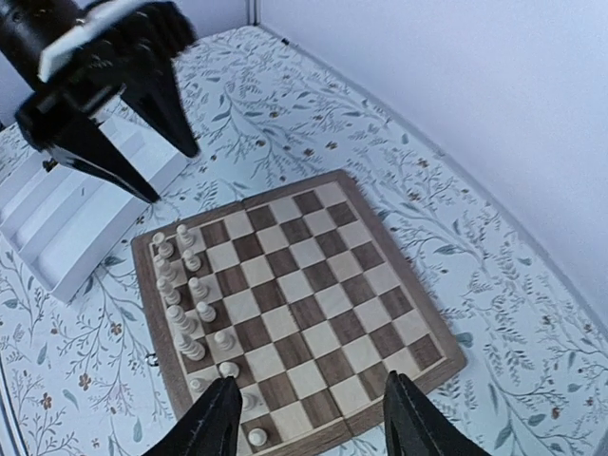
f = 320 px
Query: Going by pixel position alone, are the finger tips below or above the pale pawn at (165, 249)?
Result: below
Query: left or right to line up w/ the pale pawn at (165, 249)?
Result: left
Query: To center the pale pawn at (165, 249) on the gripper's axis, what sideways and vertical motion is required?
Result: left: 15.2 cm / down: 7.6 cm
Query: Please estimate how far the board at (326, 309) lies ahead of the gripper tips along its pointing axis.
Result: 18.8 cm
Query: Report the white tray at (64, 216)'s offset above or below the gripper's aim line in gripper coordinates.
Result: down: 5.7 cm
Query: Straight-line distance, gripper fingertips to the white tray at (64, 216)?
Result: 44.1 cm
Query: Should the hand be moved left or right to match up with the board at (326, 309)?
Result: right
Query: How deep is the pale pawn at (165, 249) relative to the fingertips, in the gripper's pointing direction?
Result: 22.5 cm
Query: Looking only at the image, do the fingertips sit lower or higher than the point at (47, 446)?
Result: higher
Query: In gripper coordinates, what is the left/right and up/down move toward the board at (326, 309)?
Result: right: 2.0 cm / down: 12.2 cm
